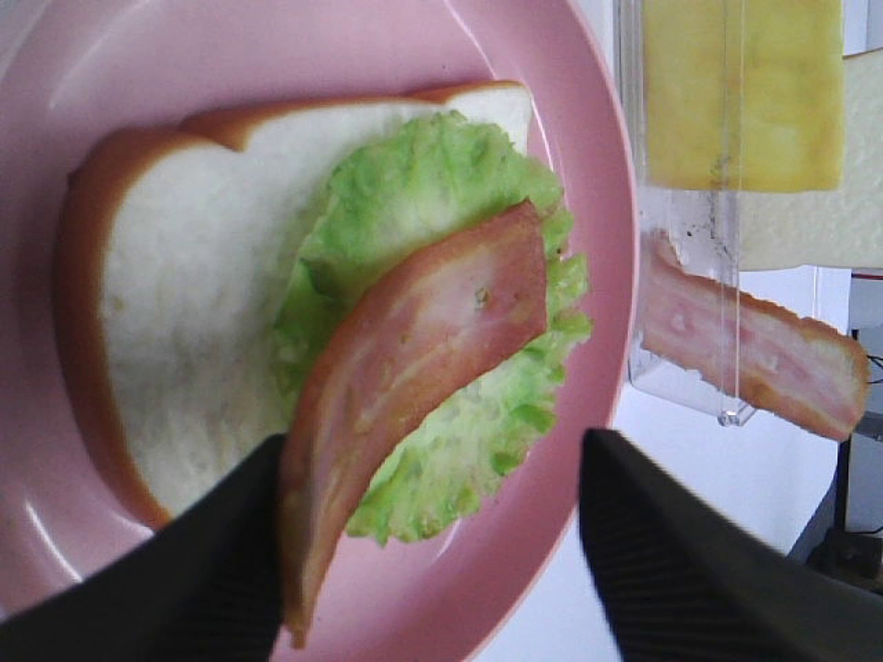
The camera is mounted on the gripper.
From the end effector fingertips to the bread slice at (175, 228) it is 0.068 m.
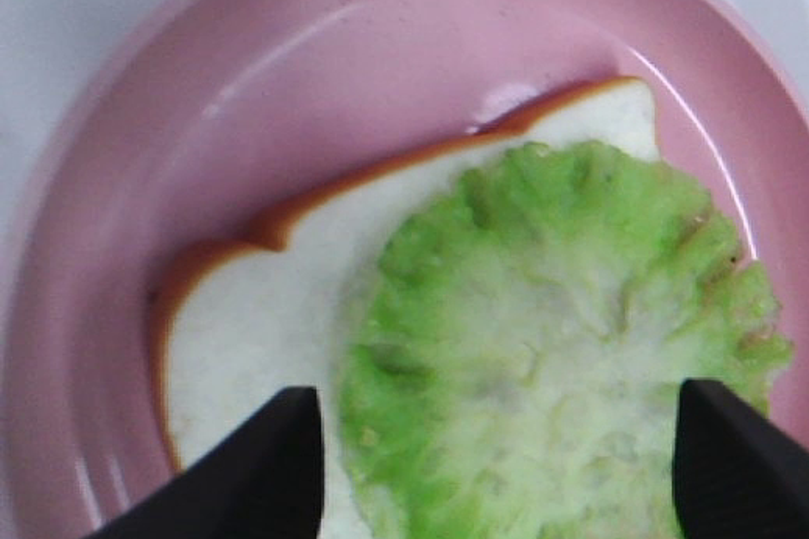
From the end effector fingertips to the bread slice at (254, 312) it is 0.060 m.
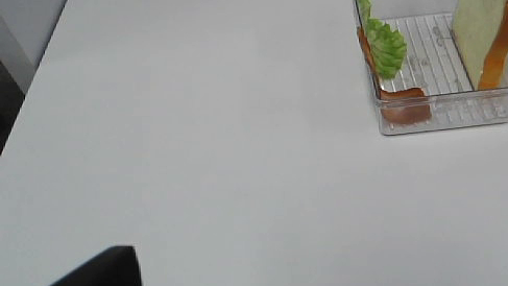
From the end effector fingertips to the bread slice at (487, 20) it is 0.395 m.
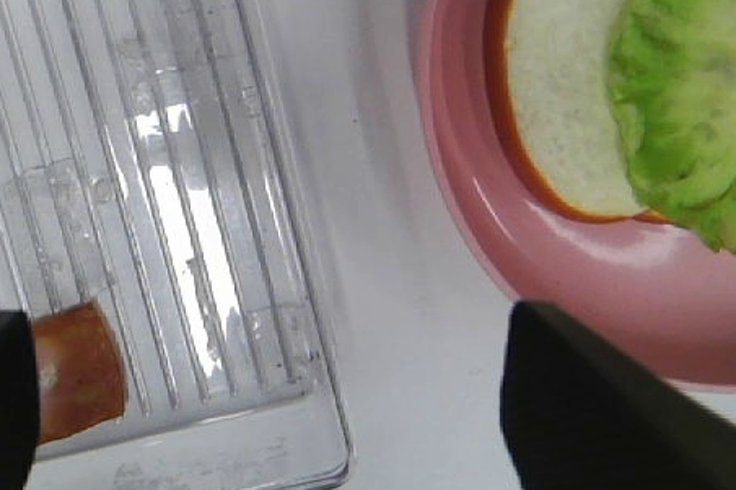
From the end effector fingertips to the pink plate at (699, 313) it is 0.224 m.
